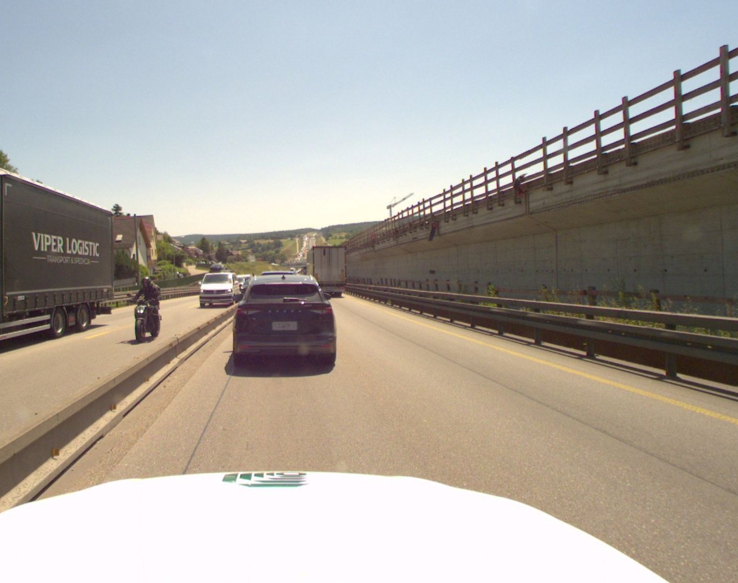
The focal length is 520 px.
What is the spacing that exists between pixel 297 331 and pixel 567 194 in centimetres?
1197

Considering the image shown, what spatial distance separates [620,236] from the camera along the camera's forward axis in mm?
16784

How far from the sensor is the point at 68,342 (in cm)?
1176

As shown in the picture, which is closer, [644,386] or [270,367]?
[644,386]

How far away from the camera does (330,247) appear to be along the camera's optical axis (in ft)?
138

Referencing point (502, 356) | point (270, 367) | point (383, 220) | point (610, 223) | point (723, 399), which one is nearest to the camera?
point (723, 399)

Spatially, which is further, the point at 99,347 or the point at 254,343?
the point at 99,347

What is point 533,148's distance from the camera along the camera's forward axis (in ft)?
61.8

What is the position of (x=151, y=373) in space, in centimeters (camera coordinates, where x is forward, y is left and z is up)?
(707, 317, -120)

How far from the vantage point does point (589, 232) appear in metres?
18.2

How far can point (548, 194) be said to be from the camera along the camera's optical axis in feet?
60.2

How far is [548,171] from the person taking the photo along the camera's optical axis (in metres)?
17.9

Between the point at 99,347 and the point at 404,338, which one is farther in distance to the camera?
the point at 404,338

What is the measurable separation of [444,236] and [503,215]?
756 cm

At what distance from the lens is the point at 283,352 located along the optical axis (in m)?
8.27

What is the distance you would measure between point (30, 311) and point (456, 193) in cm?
2008

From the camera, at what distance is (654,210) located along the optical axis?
49.7ft

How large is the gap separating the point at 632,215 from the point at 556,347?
6.16 metres

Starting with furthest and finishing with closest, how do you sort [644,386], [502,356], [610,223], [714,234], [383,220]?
[383,220] > [610,223] > [714,234] > [502,356] > [644,386]

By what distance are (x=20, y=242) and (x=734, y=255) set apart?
1593 centimetres

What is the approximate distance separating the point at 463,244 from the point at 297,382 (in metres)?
22.8

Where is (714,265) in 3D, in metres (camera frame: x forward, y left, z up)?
(13.78, -7.61, 0.62)

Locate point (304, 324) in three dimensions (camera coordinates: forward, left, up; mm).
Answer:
(8305, 1094, -518)
